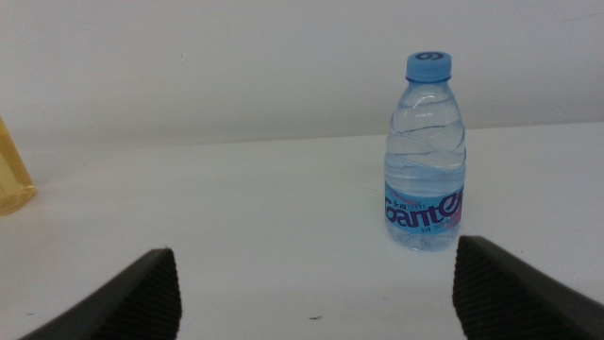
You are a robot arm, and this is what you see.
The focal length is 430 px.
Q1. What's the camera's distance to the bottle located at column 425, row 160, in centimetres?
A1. 32.7 centimetres

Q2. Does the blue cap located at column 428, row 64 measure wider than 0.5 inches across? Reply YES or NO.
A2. YES

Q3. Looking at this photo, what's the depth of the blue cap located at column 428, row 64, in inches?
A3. 12.0 inches

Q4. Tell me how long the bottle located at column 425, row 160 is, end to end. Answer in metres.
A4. 0.159 metres

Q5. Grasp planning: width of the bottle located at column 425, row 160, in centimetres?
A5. 6.0 centimetres

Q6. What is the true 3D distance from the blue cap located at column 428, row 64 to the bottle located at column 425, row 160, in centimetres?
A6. 7.1 centimetres

